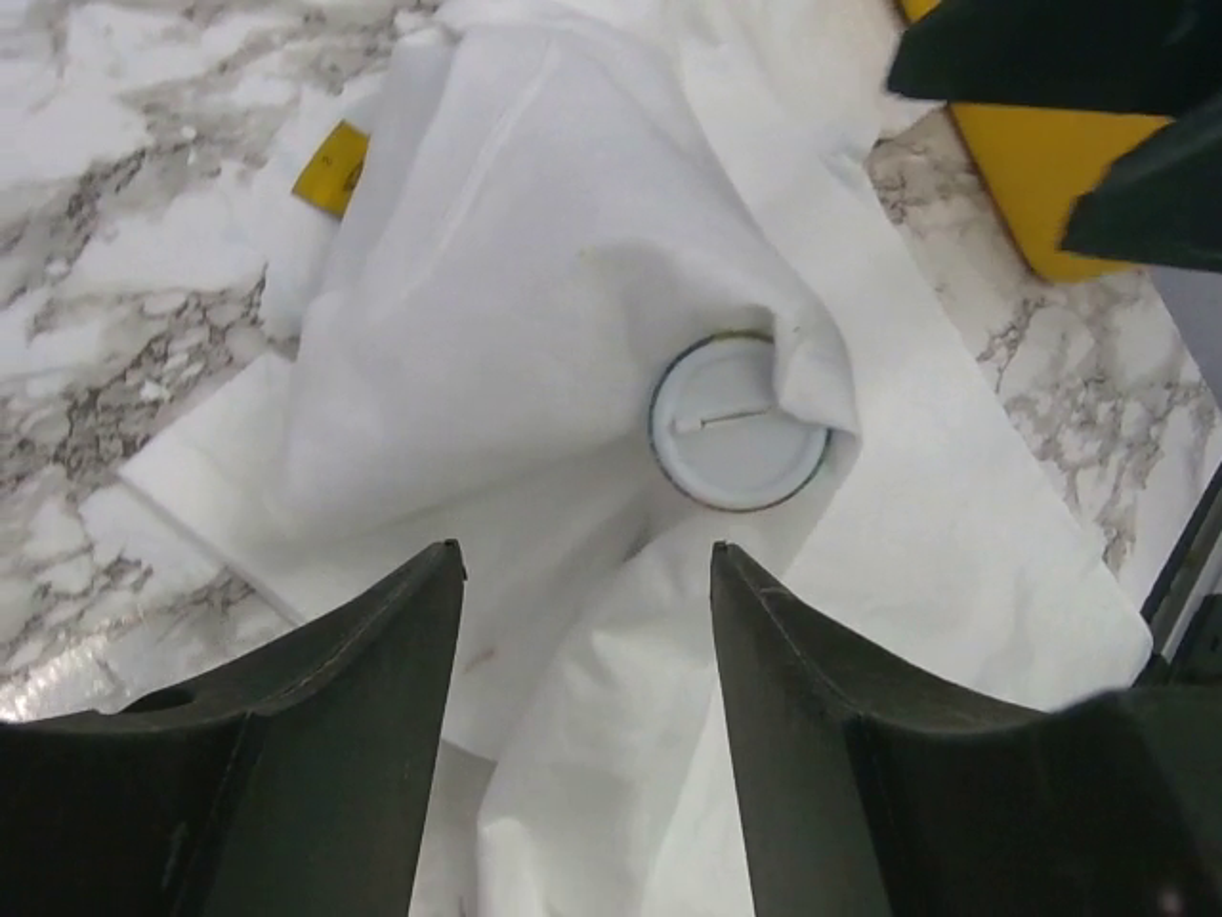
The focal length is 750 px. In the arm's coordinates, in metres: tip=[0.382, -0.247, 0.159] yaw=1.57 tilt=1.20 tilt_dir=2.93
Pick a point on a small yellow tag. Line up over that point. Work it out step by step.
Small yellow tag: at (329, 180)
Where the gripper would land: (415, 613)
Offset right in the picture ≈ -0.047 m
Offset up in the picture ≈ 0.156 m
Picture right, in the arm's axes = (cos(yaw), sin(yaw)) = (cos(1.57), sin(1.57)) = (0.001, 1.000)
Picture up, in the arm's axes = (-sin(yaw), cos(yaw)) = (-1.000, 0.001)
Move = offset right · picture right + offset up · picture up = -0.047 · (0.001, 1.000) + 0.156 · (-1.000, 0.001) = (-0.156, -0.047) m
Target = tip + move = (0.382, -0.247) + (-0.156, -0.047) = (0.226, -0.294) m
Length of the move = √((-0.156)² + (-0.047)²) = 0.163 m
Lined up before moving (within 0.02 m)? 0.163 ≥ 0.02, so no
